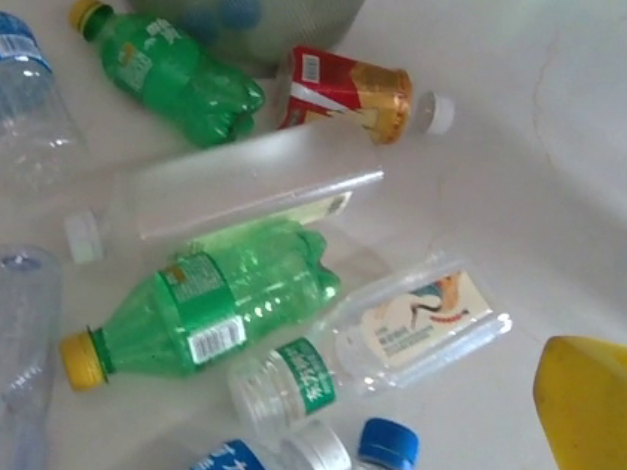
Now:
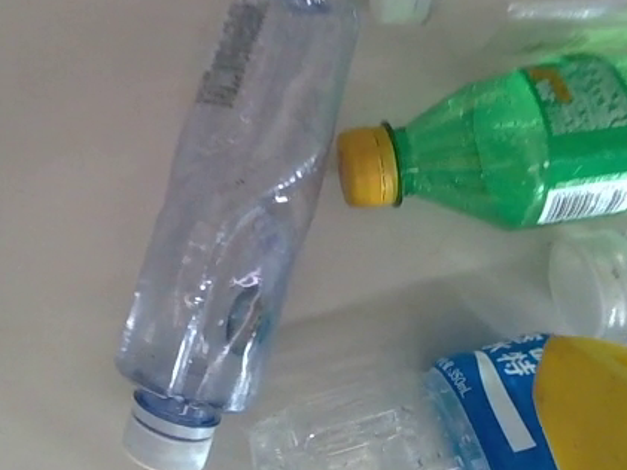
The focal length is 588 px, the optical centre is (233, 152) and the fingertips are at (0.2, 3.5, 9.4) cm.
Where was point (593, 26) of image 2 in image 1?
[198, 235]
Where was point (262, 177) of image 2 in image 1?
out of view
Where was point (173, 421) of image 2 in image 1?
out of view
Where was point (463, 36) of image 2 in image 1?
[131, 259]
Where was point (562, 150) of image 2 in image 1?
[187, 311]
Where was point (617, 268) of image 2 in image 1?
[251, 380]
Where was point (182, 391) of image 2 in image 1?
out of view
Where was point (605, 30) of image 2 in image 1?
[207, 236]
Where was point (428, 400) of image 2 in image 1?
out of view
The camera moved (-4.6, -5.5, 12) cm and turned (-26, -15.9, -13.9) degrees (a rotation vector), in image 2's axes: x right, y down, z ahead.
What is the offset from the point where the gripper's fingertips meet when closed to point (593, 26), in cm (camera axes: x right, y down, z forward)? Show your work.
In image 1: (198, 235)
Lens distortion: small
Corrected for the turn = (198, 235) rotated by (26, 15.9, 13.9) degrees = (381, -29)
Disparity in x = 381 - 593 = -212 px
Pixels from centre = 381 - 233 = 148 px
Depth = (focal length * move right - pixels from centre * move ahead) / disparity = (588 * (-4.6) - 148 * 12) / (-212) = (-2704.8 - 1776) / (-212) = -4480.8 / (-212) = 21.1 cm
Right of the camera: about 13.1 cm
Down from the camera: about -4.6 cm
Offset = (right, down, depth) - fingertips = (13.1, -4.6, 21.1) - (0.2, 3.5, 9.4) = (12.9, -8.1, 11.7) cm
Between the fingers? no
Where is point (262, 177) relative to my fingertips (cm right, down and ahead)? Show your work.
In image 1: out of view, so can't triangulate
Depth: about 20.0 cm
Right of the camera = (x - centre x) * depth / focal length = (262 - 233) * 20.0 / 588 = 1.0 cm
Down from the camera = (y - centre y) * depth / focal length = (177 - 152) * 20.0 / 588 = 0.9 cm
Offset = (right, down, depth) - fingertips = (1.0, 0.9, 20.0) - (0.2, 3.5, 9.4) = (0.8, -2.6, 10.6) cm
Between the fingers? no
